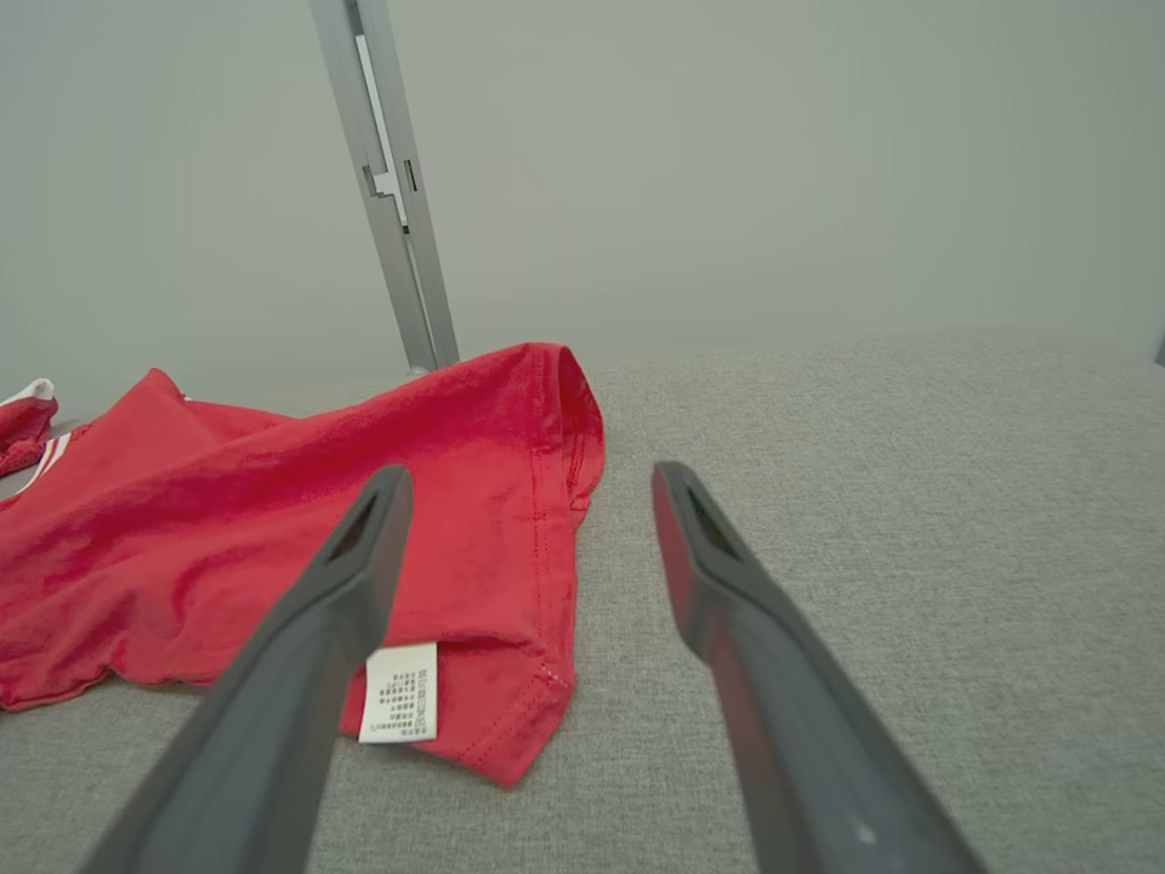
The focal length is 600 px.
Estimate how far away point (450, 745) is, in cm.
19.4
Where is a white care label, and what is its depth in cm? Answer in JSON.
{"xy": [404, 665], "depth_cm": 21.1}
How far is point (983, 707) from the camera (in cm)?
18.9
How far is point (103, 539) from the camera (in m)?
0.282
